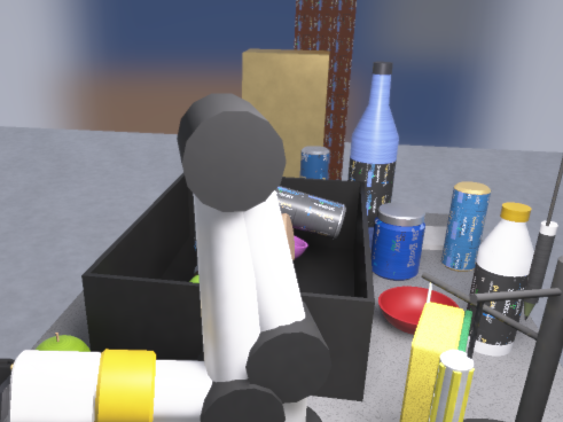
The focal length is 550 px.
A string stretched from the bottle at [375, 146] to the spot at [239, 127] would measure 0.57 m.
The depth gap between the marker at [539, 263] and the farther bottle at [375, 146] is 0.32 m.
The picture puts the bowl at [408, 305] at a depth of 0.75 m.
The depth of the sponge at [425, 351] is 0.41 m.
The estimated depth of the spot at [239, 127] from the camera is 0.35 m.
